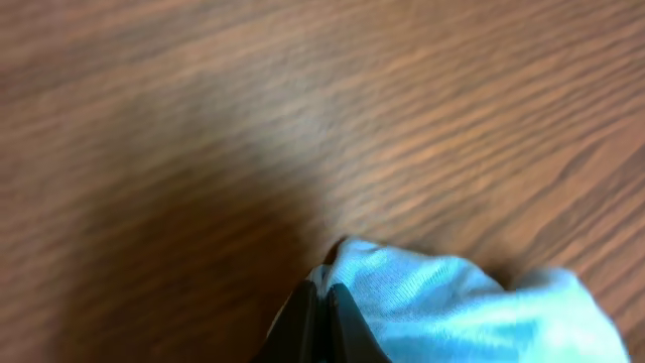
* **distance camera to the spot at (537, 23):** 0.118 m
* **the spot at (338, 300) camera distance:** 0.079 m
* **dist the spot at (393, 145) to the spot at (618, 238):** 0.095 m
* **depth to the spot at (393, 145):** 0.107 m
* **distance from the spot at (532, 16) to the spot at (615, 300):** 0.109 m
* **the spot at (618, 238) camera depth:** 0.122 m
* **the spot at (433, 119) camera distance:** 0.110 m
